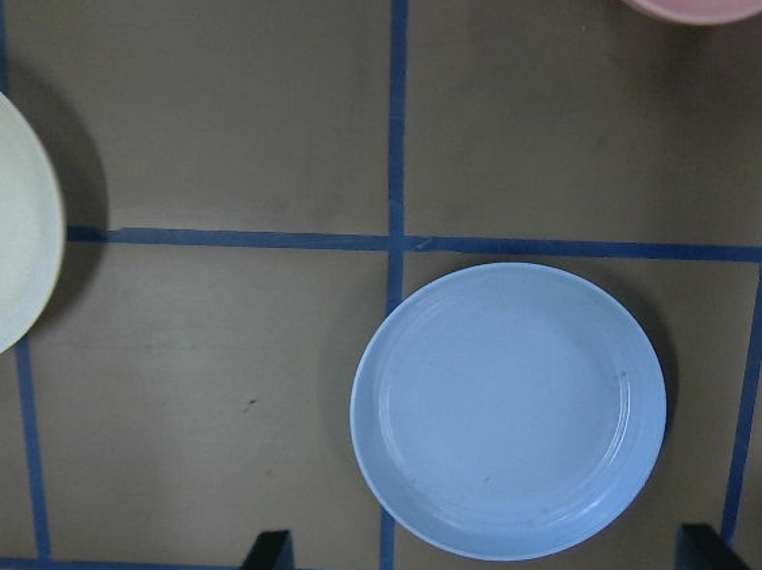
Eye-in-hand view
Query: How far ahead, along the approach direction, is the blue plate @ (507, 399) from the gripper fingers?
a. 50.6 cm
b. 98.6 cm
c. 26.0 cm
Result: c
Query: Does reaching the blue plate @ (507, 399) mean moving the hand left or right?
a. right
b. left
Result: a
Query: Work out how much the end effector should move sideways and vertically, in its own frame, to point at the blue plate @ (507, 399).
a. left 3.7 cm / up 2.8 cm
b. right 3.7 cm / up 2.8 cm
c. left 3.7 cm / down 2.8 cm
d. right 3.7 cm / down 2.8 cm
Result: d
